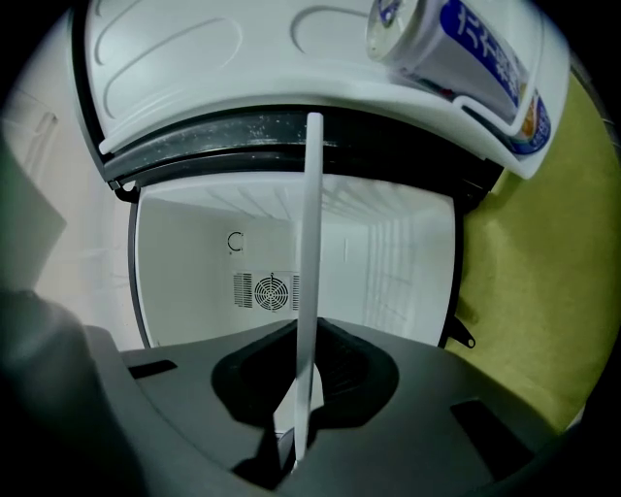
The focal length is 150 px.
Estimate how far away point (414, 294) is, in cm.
20.1
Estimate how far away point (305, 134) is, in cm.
7.9
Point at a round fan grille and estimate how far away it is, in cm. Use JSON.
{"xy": [270, 290], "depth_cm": 33.8}
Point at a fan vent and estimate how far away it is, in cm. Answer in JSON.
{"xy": [243, 280], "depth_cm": 33.7}
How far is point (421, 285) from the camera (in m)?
0.189
